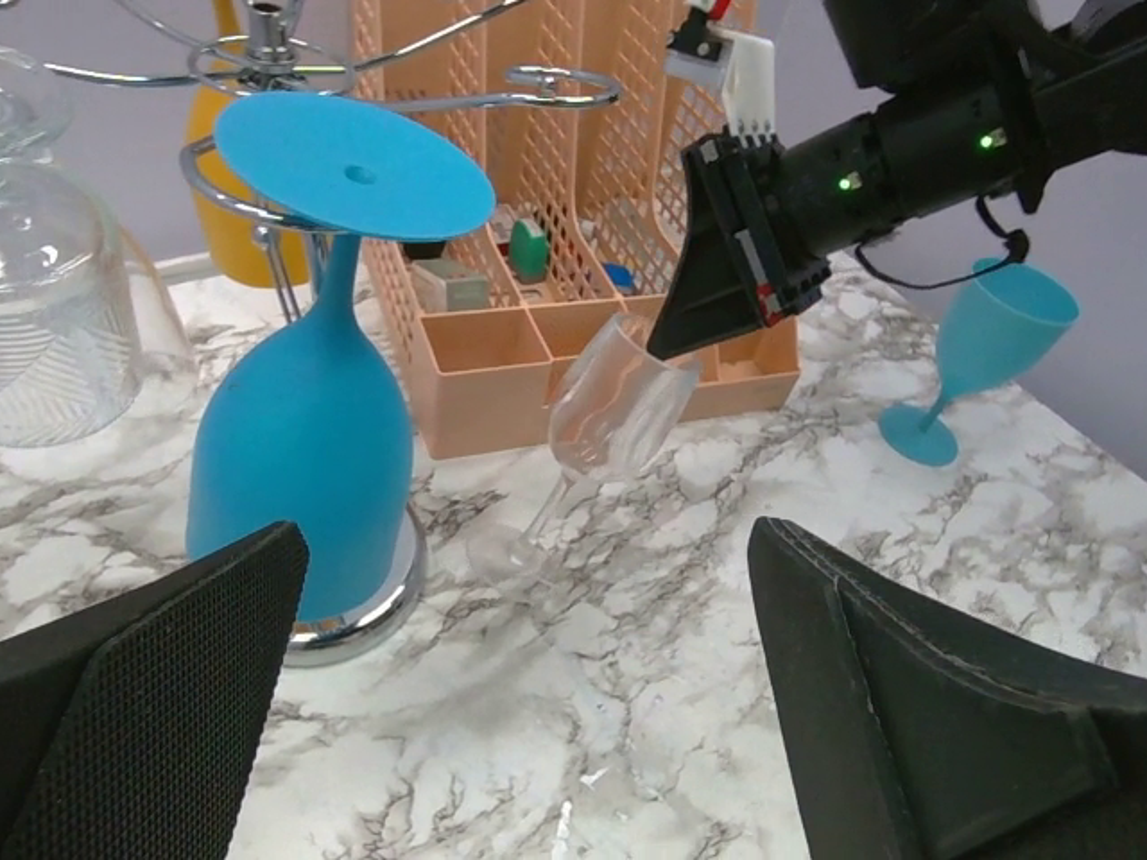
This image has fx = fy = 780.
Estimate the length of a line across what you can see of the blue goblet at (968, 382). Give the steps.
Real span ≈ 18.3 cm
Edges: (919, 463), (1038, 271)
Span in pixels = √((1038 − 919)² + (463 − 271)²) = 226 px
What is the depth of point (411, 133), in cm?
23.6
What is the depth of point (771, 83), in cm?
38.8
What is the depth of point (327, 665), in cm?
46.2
